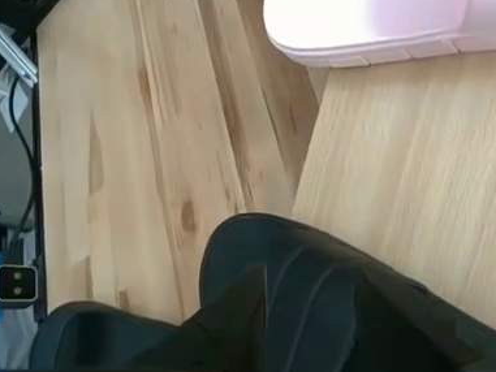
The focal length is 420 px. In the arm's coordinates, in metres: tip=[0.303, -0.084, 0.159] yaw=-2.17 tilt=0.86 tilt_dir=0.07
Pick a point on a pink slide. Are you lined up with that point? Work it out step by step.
Pink slide: pixel (346, 20)
Going straight down, the gripper lands at: (444, 303)
Error right in the image: about -0.024 m
Error up in the image: about 0.150 m
Image right, in the arm's axes = (cos(yaw), sin(yaw)) = (cos(-2.17), sin(-2.17)) = (-0.564, -0.826)
Image up, in the arm's axes = (-sin(yaw), cos(yaw)) = (0.826, -0.564)
Move = error right * image right + error up * image up = -0.024 * (-0.564, -0.826) + 0.150 * (0.826, -0.564) = (0.137, -0.065) m
New position = tip + move = (0.303, -0.084) + (0.137, -0.065) = (0.440, -0.149) m
Length of the move = sqrt(0.137^2 + (-0.065)^2) = 0.152 m
Lined up (within 0.02 m)? 0.152 >= 0.02, so no
